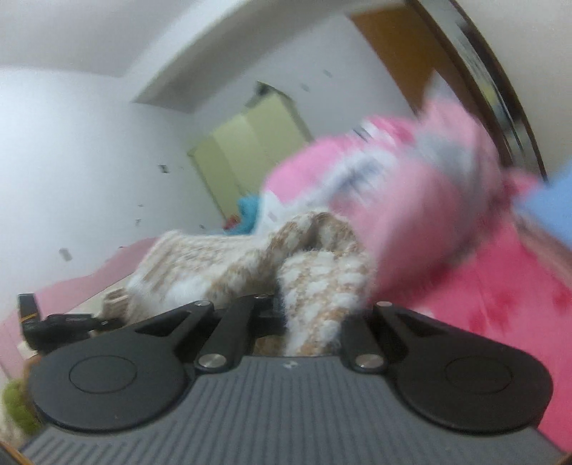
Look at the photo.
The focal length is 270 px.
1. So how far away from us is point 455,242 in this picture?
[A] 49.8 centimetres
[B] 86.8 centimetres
A
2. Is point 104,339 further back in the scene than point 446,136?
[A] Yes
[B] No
B
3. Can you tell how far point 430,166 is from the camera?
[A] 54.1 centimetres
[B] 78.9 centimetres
A
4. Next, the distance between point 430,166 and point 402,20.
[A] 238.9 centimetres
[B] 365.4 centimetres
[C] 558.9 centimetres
A
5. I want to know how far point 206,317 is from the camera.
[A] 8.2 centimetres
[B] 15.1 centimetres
A
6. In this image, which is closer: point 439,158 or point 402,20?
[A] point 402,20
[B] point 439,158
B
